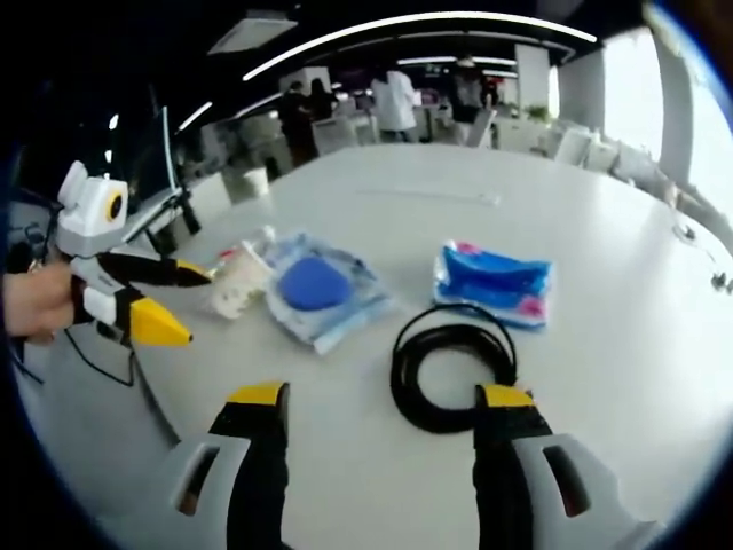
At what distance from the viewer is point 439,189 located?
0.505m

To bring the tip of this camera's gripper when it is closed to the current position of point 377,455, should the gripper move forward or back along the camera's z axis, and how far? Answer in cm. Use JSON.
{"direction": "forward", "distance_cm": 2.2}

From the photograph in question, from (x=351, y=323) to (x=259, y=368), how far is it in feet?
0.365

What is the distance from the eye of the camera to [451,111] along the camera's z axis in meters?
2.105

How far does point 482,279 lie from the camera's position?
0.252 m

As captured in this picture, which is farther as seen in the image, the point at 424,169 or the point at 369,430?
the point at 424,169

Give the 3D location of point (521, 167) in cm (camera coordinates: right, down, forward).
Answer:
(46.2, -35.8, 62.0)

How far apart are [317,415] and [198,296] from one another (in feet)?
1.005

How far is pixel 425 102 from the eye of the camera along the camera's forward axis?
2.648 meters

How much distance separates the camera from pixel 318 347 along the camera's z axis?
0.203 meters

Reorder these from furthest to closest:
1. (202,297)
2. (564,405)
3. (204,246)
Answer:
(204,246) > (202,297) > (564,405)

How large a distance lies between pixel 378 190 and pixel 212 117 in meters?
5.159

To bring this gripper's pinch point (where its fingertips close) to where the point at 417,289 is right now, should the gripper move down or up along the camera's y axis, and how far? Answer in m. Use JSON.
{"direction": "up", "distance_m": 0.044}

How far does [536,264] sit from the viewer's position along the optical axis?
8.82 inches

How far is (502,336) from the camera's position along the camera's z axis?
21.3 cm

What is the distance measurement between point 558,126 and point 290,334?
3.403 m

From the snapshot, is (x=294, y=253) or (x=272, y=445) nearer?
(x=272, y=445)

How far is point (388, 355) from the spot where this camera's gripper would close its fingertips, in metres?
0.093

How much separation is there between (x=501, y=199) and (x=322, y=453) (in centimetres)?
51.7

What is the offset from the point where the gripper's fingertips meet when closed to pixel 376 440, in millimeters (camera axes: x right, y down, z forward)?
(-13, 70, 31)

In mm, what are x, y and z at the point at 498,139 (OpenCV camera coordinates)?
(1444, -1675, 2283)

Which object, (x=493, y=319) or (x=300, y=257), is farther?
(x=300, y=257)

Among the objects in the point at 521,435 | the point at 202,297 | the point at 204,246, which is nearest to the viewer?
the point at 521,435

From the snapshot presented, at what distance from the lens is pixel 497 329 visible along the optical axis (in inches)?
8.70

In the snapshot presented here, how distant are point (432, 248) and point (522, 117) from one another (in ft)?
11.843

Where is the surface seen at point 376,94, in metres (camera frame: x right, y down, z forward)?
(-0.015, -1.695, 1.753)

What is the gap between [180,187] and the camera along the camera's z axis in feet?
1.438
